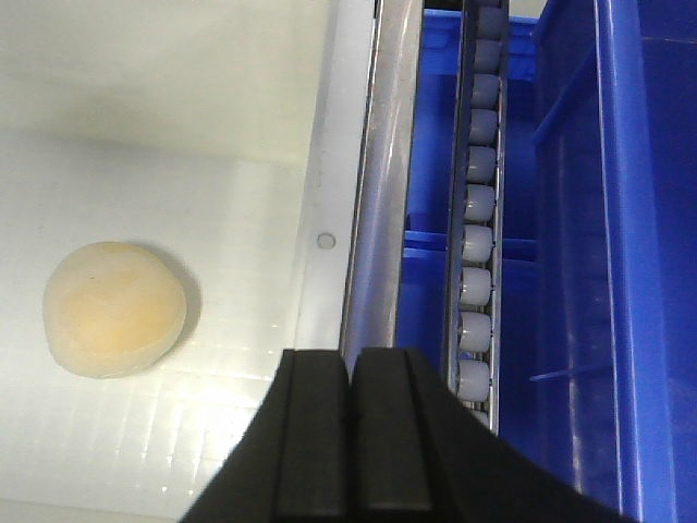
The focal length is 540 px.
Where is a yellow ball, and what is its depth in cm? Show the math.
Pixel: (112, 308)
Edges: (121, 242), (121, 377)
Span in the image = 377 - 242 = 135 px
Physical span ≈ 8.8 cm
Distance from the camera = focal length * physical span / span in the image = 540 * 8.8 / 135 = 35.2 cm
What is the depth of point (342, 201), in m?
0.199
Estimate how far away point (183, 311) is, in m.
0.366
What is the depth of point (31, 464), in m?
0.345
